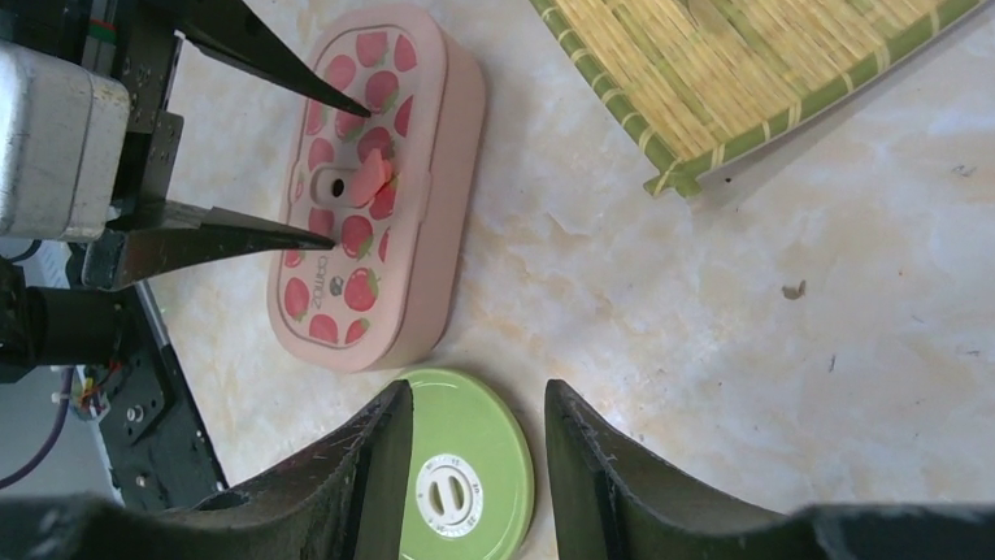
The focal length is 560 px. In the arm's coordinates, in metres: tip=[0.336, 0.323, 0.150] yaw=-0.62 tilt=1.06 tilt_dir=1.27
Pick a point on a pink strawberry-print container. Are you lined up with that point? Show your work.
Pink strawberry-print container: at (357, 296)
Going straight down, the gripper lands at: (620, 384)
Error right in the image ≈ -0.118 m
Error up in the image ≈ 0.043 m
Image right, in the arm's axes = (cos(yaw), sin(yaw)) = (cos(-0.62), sin(-0.62)) = (0.814, -0.581)
Image up, in the arm's axes = (-sin(yaw), cos(yaw)) = (0.581, 0.814)
Move = error right · image right + error up · image up = -0.118 · (0.814, -0.581) + 0.043 · (0.581, 0.814) = (-0.071, 0.104) m
New position = tip + move = (0.336, 0.323) + (-0.071, 0.104) = (0.265, 0.427) m
Length of the move = √((-0.071)² + 0.104²) = 0.126 m
Lined up (within 0.02 m)? 0.126 ≥ 0.02, so no
